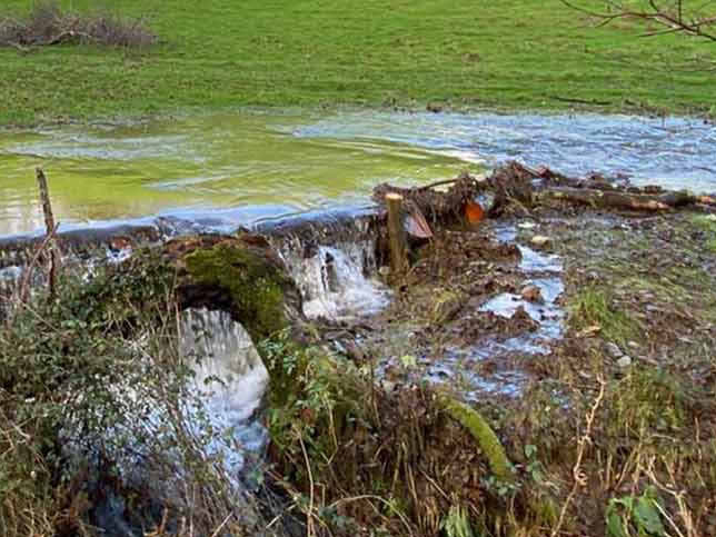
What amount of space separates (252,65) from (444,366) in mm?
14775

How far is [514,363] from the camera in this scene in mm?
6920

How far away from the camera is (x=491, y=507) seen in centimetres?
525

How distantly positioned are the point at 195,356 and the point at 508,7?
2312cm

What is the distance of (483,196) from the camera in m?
10.7

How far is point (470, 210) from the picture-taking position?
33.5 feet

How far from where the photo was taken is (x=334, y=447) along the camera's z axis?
535cm

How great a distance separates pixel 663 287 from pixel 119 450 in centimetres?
497

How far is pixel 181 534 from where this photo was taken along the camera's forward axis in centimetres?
456

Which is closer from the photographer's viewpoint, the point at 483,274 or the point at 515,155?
the point at 483,274

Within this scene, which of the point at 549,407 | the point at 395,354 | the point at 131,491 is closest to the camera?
the point at 131,491

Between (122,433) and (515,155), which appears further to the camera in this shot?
(515,155)

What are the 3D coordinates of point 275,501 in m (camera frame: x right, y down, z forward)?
(-0.47, 1.25, 5.27)

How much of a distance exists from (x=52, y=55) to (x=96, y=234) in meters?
13.9

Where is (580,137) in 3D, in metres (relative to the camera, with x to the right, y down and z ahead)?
(3.10, -1.96, 15.41)

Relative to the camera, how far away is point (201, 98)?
16.8 m

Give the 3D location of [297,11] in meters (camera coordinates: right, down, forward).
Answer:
(-1.77, -7.20, 27.11)

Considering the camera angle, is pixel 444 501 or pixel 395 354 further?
pixel 395 354

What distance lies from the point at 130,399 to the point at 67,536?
0.79 m

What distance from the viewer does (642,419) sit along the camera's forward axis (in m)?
5.69

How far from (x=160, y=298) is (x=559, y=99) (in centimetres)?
1384

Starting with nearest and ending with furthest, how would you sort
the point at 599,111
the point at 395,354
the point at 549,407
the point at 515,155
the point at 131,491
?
the point at 131,491 → the point at 549,407 → the point at 395,354 → the point at 515,155 → the point at 599,111

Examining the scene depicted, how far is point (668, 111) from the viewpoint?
1794 centimetres
